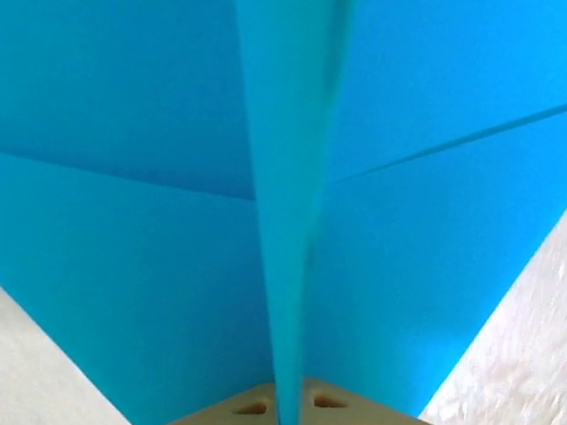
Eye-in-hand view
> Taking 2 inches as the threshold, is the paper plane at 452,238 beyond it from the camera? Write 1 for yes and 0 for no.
1
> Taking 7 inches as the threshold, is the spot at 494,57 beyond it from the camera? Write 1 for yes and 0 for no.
0
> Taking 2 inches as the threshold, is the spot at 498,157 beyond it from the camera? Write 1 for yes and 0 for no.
1
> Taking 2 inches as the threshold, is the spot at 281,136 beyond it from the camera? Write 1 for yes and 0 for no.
1
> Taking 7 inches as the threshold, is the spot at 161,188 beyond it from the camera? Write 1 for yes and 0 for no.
0
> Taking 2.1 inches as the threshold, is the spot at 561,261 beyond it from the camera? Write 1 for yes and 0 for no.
1
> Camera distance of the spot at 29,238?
I'd estimate 3.6 inches.
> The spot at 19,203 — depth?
About 3.5 inches.
